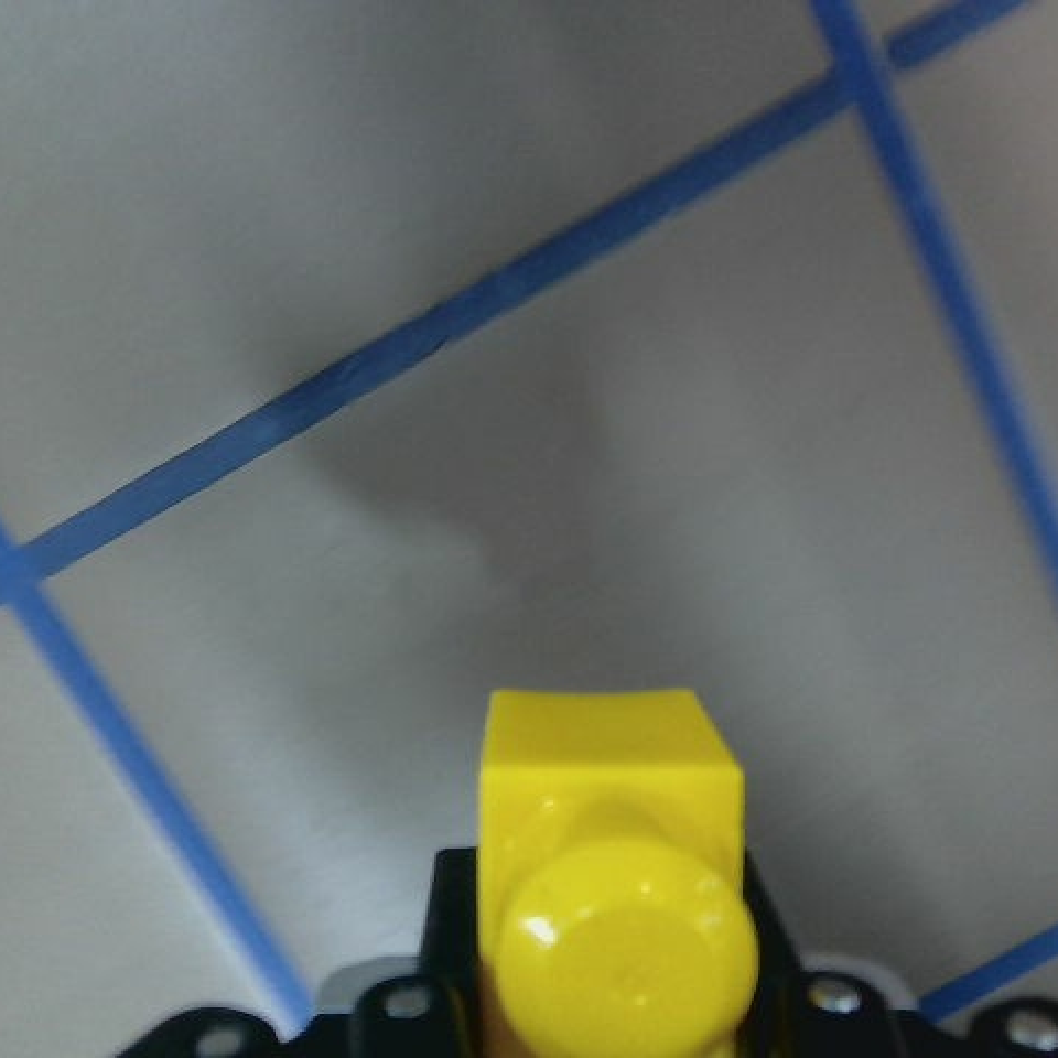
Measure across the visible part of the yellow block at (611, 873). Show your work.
Actual size ≈ 3.2 cm
Opposite edges: (479, 873), (741, 873)
Apparent size = 741 − 479 = 262 px
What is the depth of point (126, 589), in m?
0.26
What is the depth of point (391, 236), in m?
0.25
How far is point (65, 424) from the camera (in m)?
0.25
